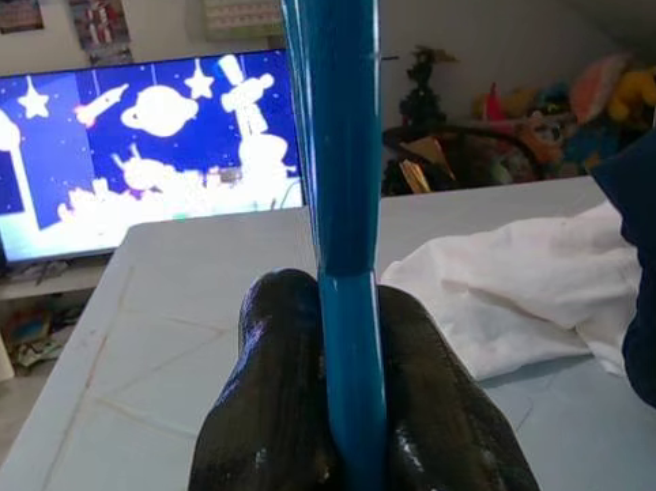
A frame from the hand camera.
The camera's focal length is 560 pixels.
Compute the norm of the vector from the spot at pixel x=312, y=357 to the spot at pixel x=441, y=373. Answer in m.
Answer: 0.016m
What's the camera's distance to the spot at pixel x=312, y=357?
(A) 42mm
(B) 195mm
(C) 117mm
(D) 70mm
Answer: D
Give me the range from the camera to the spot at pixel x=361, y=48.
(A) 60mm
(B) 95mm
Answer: A
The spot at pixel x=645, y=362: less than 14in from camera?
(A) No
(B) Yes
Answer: B
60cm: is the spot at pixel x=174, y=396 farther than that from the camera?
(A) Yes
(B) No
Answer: B
